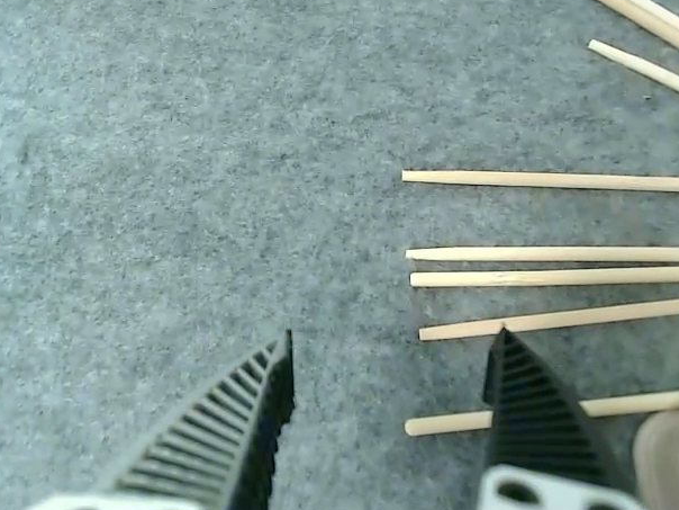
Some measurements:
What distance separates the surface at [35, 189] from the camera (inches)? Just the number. 7.5
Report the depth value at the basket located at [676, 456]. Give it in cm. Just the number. 15.4
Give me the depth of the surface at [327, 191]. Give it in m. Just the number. 0.188
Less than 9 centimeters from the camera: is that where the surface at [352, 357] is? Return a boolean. False
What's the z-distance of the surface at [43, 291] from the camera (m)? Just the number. 0.179
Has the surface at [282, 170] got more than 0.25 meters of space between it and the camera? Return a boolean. False
